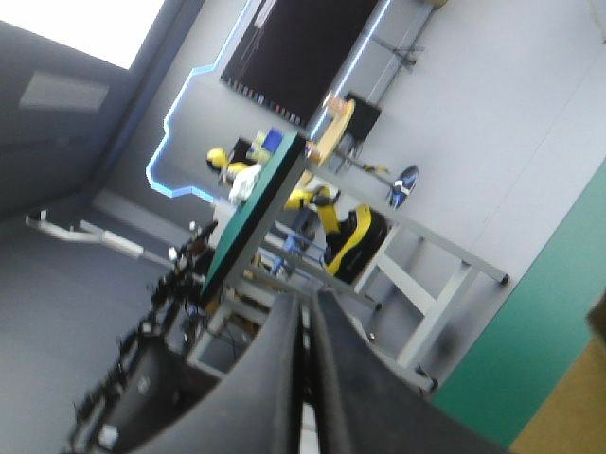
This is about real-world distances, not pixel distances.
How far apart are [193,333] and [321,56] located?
512.3 centimetres

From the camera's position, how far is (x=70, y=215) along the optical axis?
600.7 centimetres

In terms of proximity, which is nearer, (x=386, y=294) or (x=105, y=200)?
(x=386, y=294)

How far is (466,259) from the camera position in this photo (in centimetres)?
213.3

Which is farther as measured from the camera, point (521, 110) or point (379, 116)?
point (379, 116)

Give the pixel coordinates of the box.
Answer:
(573, 416)

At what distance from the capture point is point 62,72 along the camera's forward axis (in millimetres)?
4488

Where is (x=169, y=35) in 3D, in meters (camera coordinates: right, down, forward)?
(-1.755, -2.274, 6.354)

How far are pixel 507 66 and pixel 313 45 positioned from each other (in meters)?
3.613

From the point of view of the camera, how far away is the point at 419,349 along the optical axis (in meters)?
2.204

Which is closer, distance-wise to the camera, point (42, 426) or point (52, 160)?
point (42, 426)

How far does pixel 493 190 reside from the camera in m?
2.646

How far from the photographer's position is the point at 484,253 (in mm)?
2397

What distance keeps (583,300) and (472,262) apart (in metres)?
1.705

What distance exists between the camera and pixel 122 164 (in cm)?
678.0

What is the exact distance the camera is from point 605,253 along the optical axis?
51.2 centimetres

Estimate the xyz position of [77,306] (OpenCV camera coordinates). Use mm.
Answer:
(-1892, 882, 4026)

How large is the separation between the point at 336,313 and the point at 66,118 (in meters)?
5.633
